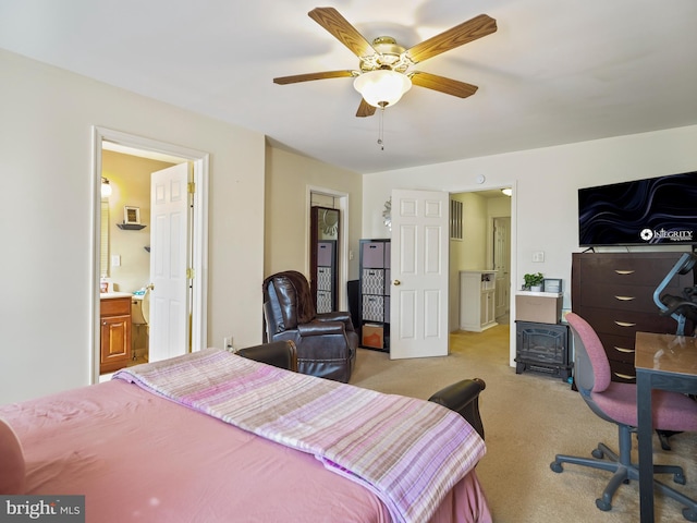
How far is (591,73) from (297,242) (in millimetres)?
3293

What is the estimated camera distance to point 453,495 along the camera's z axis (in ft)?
4.12

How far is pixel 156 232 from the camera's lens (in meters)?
3.67

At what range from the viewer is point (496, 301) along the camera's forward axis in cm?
732

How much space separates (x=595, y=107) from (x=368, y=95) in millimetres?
2090

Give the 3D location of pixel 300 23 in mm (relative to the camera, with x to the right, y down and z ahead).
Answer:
(-252, -1239, 1932)

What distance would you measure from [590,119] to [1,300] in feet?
15.0

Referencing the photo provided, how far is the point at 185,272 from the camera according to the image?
3.24 m

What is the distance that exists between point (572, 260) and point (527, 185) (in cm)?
110

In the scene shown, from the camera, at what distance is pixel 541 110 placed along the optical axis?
121 inches

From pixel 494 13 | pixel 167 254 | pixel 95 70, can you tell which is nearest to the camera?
pixel 494 13

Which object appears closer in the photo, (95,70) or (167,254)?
(95,70)

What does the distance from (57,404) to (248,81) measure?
2.19m

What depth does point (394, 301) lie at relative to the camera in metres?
4.69

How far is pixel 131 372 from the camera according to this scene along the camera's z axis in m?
1.74

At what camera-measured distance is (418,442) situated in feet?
3.86

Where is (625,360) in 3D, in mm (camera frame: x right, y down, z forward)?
(2409, 857, 3225)

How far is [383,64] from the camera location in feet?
7.02

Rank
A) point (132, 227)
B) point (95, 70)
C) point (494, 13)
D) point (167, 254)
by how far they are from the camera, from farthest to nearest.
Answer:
point (132, 227) > point (167, 254) > point (95, 70) > point (494, 13)

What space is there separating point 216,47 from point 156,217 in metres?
2.05

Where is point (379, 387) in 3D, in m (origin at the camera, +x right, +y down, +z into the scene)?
(0.29, 1.19, 3.52)

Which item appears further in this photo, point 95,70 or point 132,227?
point 132,227

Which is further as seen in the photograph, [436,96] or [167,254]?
[167,254]
